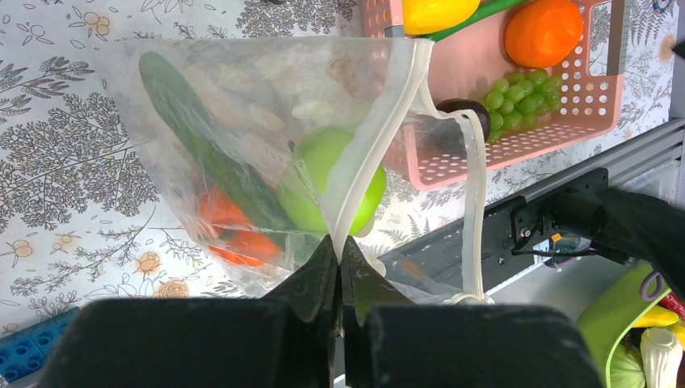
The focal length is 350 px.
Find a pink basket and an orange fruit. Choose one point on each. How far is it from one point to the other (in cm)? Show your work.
Pink basket: at (460, 78), depth ≈ 40.8 cm
Orange fruit: at (543, 34), depth ≈ 37.5 cm
Gap in the image plane ≈ 8.9 cm
Depth gap = 40.8 - 37.5 = 3.3 cm
Straight-line distance = √(gap in the image plane² + depth gap²) = √(8.9² + 3.3²) = 9.5 cm
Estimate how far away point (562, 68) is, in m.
0.437
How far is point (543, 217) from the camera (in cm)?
51.0
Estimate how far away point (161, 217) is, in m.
0.321
